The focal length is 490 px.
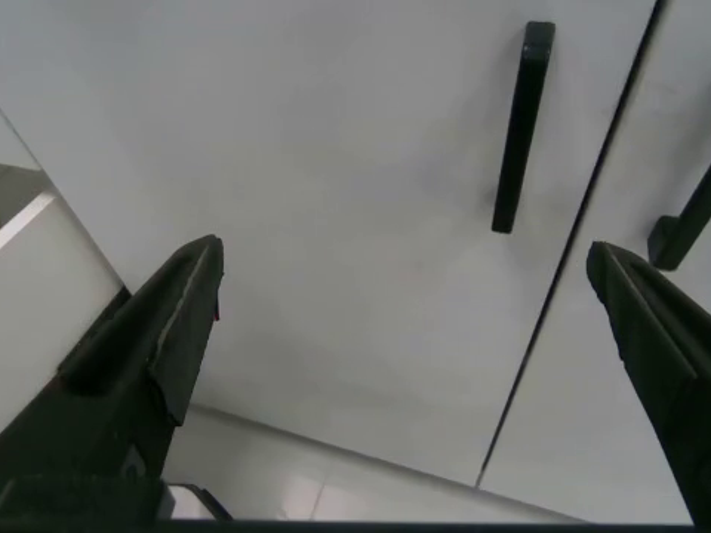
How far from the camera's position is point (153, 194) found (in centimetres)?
36.8

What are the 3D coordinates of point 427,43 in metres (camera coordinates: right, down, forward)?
(0.033, -0.102, 0.220)

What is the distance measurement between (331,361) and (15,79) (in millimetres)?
330

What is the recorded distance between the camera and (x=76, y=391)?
7.7 cm

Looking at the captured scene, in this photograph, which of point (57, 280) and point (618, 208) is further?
point (57, 280)

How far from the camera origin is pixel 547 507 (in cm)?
56.6

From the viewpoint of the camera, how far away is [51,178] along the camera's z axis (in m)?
0.393

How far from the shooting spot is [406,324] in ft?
1.270

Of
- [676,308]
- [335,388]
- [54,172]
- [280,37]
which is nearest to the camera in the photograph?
[676,308]

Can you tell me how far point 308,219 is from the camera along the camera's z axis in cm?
33.4

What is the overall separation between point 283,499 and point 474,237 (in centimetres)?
51.7

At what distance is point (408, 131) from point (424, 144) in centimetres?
1.1

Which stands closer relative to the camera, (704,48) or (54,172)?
(704,48)

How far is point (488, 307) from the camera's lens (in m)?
0.339

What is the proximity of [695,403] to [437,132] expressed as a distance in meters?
0.195

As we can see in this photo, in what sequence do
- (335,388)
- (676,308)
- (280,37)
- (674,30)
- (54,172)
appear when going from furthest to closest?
1. (335,388)
2. (54,172)
3. (280,37)
4. (674,30)
5. (676,308)

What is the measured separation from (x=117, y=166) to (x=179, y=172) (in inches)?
2.15

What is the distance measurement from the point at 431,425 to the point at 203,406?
1.284 ft

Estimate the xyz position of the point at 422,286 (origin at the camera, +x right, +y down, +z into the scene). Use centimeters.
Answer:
(4.8, 1.4, 34.7)

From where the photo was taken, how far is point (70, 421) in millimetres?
70

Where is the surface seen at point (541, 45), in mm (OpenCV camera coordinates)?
(70, -84, 180)

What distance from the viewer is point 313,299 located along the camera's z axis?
16.00 inches

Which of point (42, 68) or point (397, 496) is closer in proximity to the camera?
point (42, 68)
